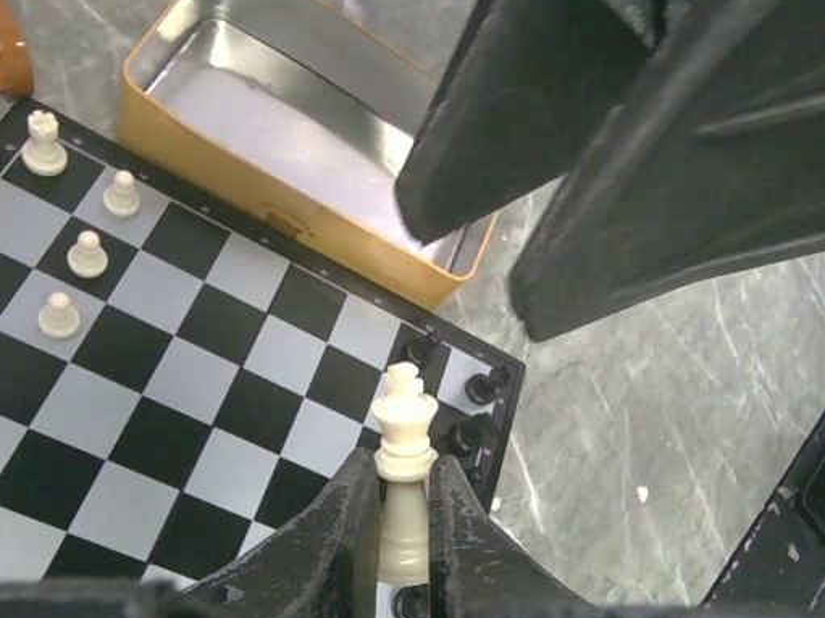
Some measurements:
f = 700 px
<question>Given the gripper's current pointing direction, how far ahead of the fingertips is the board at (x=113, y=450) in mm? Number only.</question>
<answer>78</answer>
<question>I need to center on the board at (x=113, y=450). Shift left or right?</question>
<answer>left</answer>
